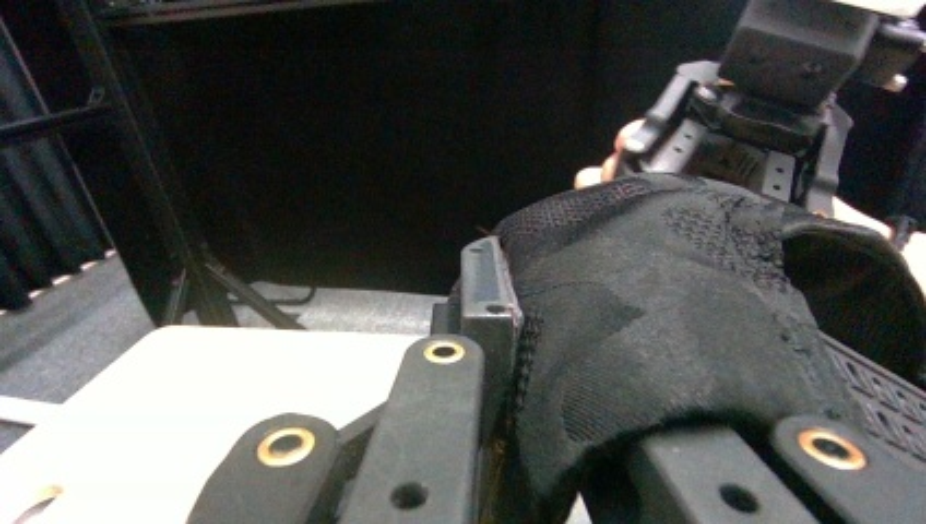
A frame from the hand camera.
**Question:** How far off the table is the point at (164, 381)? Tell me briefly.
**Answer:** The point at (164, 381) is 0 mm above the table.

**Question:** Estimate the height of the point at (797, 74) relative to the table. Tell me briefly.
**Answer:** Relative to the table, the height of the point at (797, 74) is 290 mm.

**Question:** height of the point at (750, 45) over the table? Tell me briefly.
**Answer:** The point at (750, 45) is 302 mm above the table.

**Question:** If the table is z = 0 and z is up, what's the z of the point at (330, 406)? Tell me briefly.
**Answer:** Measured up from the table, the point at (330, 406) is at 0 mm.

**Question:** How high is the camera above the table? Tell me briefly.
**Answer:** The camera is 322 mm above the table.

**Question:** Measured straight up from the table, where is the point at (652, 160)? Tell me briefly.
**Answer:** Measured up from the table, the point at (652, 160) is at 261 mm.

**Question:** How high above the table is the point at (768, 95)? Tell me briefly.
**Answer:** Measured up from the table, the point at (768, 95) is at 281 mm.

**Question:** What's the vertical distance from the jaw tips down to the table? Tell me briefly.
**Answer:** To bring its tips level with the table, the hand must descend 262 mm.

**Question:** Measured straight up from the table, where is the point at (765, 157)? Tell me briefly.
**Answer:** Measured up from the table, the point at (765, 157) is at 258 mm.

